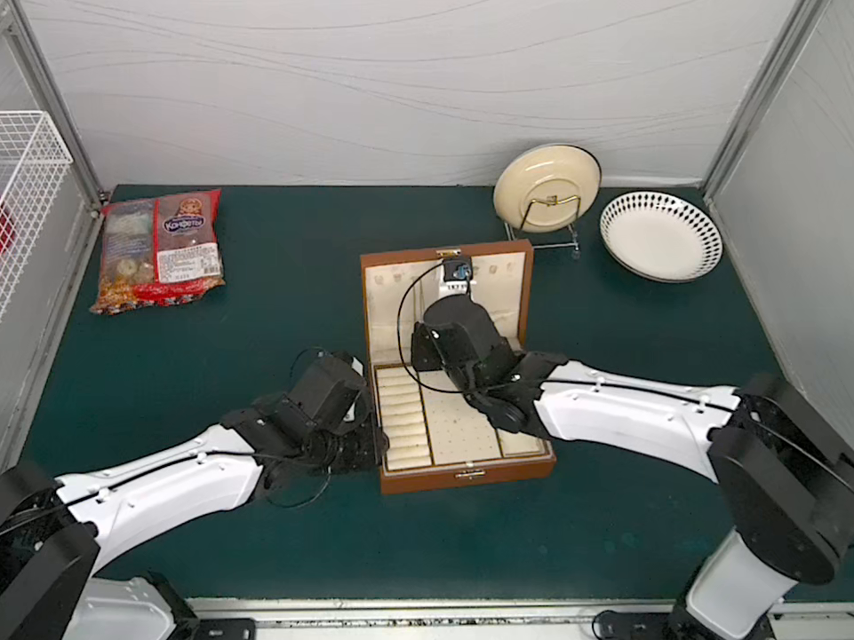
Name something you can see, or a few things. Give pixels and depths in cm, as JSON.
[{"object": "red candy bag", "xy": [165, 249], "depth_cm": 108.9}, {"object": "cream plate on stand", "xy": [554, 188], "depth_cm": 103.7}, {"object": "wire plate stand", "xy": [512, 234], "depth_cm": 111.7}, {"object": "white bowl dotted rim", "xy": [658, 235], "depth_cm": 115.7}]
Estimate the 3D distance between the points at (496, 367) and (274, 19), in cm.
62.9
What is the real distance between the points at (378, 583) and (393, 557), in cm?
4.0
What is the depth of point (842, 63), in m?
0.929
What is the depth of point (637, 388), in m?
0.574
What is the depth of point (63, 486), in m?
0.469
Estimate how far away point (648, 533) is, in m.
0.837
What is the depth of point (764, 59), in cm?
106.2
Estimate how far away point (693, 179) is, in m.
1.274
